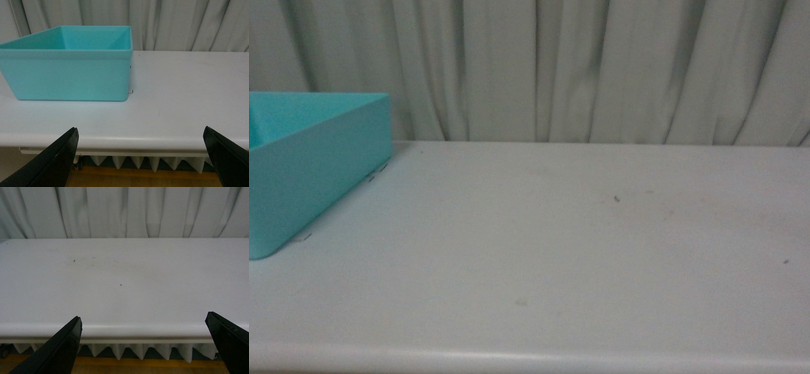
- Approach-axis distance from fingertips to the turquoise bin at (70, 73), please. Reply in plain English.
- Roughly 19.9 centimeters.
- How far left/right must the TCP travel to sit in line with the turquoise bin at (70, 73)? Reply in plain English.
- Probably 11.1 centimeters to the left.
